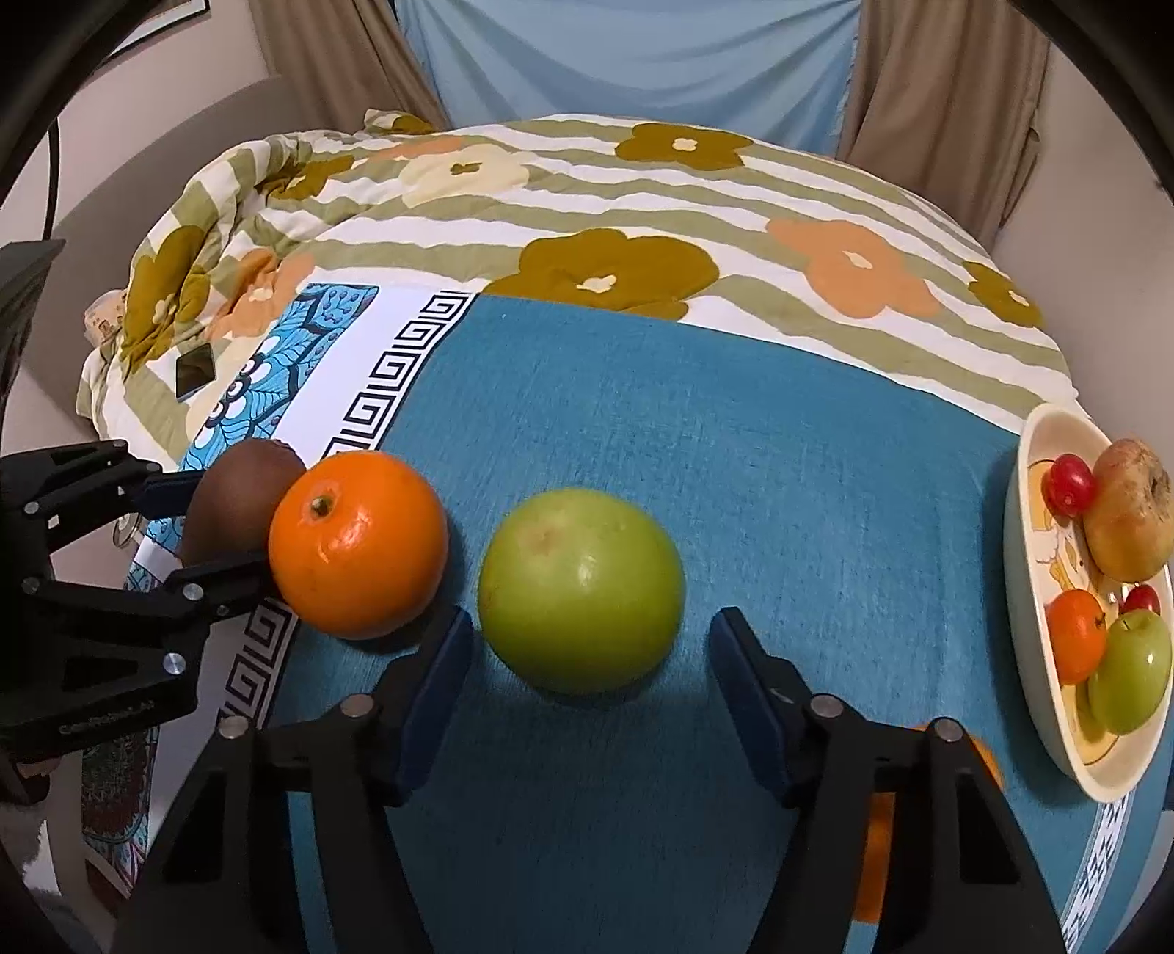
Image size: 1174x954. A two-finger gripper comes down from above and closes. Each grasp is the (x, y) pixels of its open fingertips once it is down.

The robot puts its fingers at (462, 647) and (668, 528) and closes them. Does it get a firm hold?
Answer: Yes

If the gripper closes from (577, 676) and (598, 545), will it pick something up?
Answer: No

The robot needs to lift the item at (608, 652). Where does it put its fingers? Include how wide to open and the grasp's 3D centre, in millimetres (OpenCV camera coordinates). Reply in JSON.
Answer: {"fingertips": [[457, 628], [704, 578]], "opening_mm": 70, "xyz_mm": [-2, 28, 119]}

